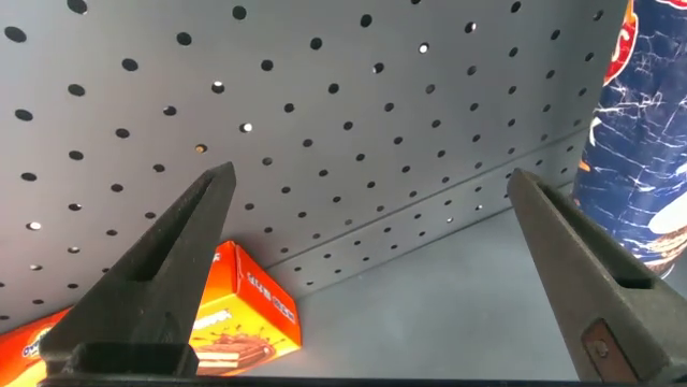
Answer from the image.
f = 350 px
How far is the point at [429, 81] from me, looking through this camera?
The point at [429, 81] is at a depth of 18.9 cm.
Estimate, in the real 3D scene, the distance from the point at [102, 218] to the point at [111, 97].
In the real scene, the point at [102, 218] and the point at [111, 97] are separated by 6.9 cm, point to point.
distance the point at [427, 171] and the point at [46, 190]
Measured in 3D, the distance from the point at [427, 171] to the point at [46, 190] is 20.6 cm.
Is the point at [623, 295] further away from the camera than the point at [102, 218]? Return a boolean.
False
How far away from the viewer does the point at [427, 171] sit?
The camera's distance to the point at [427, 171] comes out to 23.4 cm.
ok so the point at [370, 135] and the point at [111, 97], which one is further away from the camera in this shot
Of the point at [370, 135] and the point at [111, 97], the more remote from the camera is the point at [370, 135].
